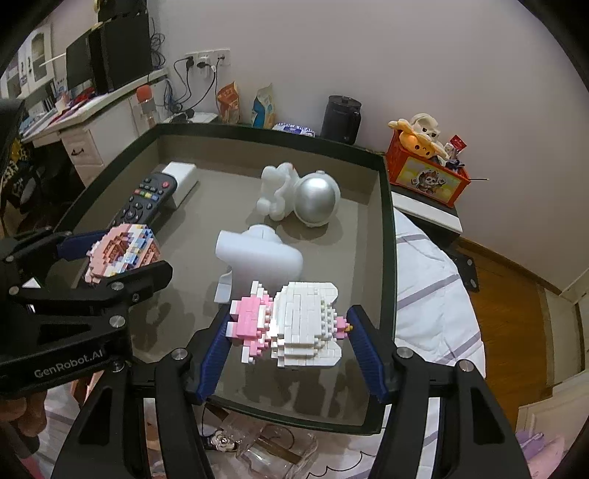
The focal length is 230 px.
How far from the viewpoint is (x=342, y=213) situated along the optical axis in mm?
226

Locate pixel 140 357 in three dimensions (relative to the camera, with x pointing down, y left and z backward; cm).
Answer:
(7.8, 11.2, -12.9)

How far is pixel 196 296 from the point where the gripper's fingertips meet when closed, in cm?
8.1

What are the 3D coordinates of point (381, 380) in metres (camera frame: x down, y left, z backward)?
(0.044, -0.032, -0.065)

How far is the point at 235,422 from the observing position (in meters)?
0.105

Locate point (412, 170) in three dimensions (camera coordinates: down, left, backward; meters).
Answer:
(-0.303, -0.449, -0.711)

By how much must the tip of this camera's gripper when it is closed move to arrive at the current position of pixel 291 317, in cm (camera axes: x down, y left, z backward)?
(-0.8, 0.0, 3.3)

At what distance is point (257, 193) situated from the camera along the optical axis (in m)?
0.232

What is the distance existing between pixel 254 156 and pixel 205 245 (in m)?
0.116

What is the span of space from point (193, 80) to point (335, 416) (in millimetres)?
1253

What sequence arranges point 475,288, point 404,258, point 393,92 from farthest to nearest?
1. point 475,288
2. point 393,92
3. point 404,258

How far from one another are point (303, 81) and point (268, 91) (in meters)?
0.152

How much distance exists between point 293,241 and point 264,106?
811 mm

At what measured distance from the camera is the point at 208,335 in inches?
3.42

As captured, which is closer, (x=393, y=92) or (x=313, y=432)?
(x=313, y=432)

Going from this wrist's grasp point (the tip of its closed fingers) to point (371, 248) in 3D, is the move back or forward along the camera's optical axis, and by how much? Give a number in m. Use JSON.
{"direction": "forward", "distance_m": 0.053}

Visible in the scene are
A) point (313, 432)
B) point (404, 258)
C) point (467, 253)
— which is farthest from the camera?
point (467, 253)

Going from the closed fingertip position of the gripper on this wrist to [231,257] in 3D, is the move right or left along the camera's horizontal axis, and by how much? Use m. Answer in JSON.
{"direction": "left", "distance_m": 0.034}

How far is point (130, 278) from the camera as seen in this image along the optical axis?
0.097m

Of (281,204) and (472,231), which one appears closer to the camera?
(281,204)

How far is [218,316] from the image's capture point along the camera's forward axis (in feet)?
0.333

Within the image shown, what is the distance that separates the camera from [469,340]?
155 millimetres

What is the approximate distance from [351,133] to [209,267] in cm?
79.9

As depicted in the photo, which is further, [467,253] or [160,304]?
[467,253]

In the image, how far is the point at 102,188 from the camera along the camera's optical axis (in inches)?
6.67

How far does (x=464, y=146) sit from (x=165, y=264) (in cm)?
109.9

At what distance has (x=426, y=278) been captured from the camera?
191 mm
